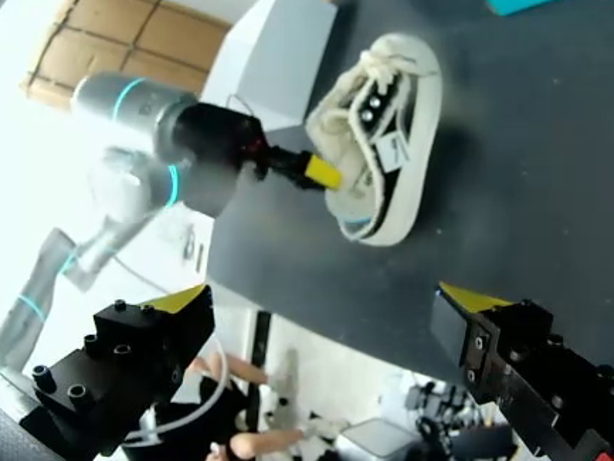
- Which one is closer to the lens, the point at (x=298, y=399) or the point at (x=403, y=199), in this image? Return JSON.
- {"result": "point at (x=403, y=199)"}
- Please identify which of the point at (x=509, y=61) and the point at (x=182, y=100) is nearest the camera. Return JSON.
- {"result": "point at (x=509, y=61)"}
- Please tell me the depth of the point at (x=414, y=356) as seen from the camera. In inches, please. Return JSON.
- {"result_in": 10.7}
